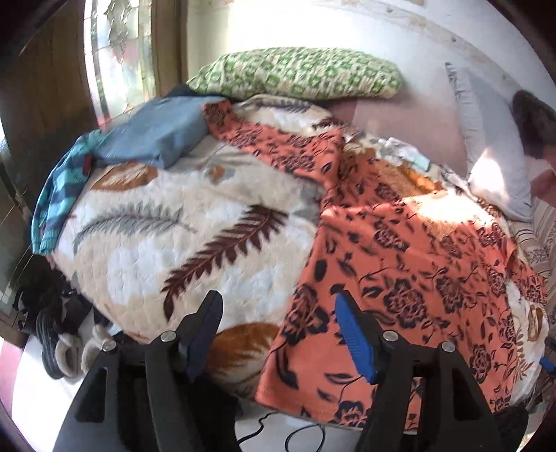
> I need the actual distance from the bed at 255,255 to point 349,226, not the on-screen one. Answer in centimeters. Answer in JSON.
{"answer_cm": 14.5}
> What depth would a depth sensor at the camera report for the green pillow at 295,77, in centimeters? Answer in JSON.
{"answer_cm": 48.9}
